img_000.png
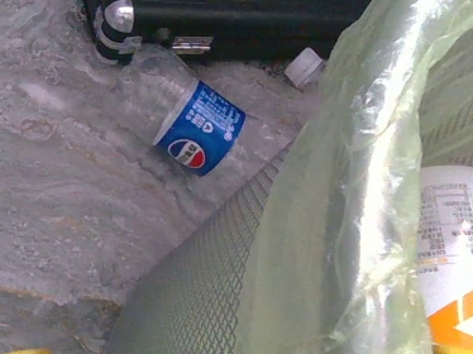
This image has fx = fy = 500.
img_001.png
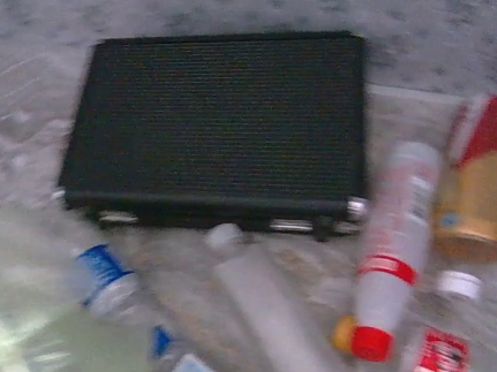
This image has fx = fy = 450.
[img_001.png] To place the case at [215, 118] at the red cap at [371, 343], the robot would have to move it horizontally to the right in the image.
